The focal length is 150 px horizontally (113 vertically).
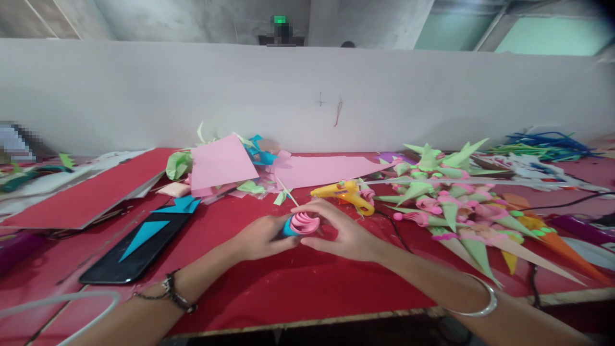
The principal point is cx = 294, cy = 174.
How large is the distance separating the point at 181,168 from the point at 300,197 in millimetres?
336

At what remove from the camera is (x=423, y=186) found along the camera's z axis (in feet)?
1.010

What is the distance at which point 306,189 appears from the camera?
1.307 ft

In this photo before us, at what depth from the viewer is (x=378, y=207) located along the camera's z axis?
338mm

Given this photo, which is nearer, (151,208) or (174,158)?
(151,208)

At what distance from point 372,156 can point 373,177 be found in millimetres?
222

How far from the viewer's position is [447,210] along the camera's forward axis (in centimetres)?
26.9

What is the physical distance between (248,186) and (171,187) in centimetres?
18.6

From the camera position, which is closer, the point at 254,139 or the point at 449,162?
the point at 449,162

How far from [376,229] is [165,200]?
47.2cm

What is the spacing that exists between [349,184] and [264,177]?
24.5 cm

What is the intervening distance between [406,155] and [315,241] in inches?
25.56

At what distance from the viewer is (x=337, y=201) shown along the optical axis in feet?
1.148

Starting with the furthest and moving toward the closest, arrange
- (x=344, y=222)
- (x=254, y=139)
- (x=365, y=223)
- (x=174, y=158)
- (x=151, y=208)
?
(x=254, y=139) → (x=174, y=158) → (x=151, y=208) → (x=365, y=223) → (x=344, y=222)

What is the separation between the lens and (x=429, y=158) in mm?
343

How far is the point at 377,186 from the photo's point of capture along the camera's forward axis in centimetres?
42.4

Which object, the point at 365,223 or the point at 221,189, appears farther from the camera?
the point at 221,189

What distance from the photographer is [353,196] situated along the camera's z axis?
0.294 meters

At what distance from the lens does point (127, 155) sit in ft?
1.693

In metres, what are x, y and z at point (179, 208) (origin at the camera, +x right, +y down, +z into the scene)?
(-0.233, 0.091, 0.309)

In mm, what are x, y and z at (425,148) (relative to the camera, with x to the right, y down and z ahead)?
(295, -77, 339)

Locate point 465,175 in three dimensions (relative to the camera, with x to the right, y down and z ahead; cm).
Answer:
(37.3, 0.3, 32.9)

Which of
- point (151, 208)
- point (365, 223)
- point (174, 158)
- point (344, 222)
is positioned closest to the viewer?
point (344, 222)
